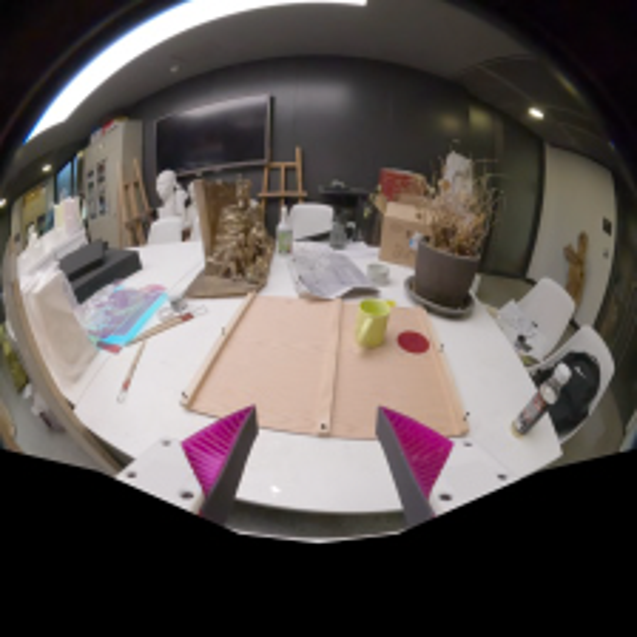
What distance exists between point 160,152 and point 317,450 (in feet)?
10.780

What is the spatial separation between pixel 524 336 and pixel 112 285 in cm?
205.1

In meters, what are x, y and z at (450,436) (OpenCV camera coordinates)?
(0.251, 0.229, 0.388)

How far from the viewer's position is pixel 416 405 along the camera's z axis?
17.95 inches

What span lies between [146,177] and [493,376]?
371.5 centimetres

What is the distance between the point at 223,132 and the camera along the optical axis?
1945 millimetres

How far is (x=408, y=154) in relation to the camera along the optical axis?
7.294 ft

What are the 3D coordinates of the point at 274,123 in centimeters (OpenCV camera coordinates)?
(-48.9, -207.3, 201.6)

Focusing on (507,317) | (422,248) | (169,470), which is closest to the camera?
(169,470)

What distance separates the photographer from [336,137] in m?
2.139

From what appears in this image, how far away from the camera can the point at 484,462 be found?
73 mm

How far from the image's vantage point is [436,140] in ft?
6.863

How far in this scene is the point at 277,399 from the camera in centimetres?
46.5

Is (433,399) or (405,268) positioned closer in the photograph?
(433,399)

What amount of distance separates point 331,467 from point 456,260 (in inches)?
25.09

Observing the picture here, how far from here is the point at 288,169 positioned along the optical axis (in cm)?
233.0

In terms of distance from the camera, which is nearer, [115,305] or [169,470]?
[169,470]

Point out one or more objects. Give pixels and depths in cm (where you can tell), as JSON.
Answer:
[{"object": "tan mat", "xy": [280, 365], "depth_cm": 54.3}, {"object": "small yellow-green cup", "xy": [373, 322], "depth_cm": 55.4}, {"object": "potted dry plant", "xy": [447, 263], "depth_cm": 66.0}, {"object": "small red dish", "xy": [413, 342], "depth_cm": 62.3}, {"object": "pencil", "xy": [132, 371], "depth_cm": 47.5}, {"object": "white chair", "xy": [547, 311]}]
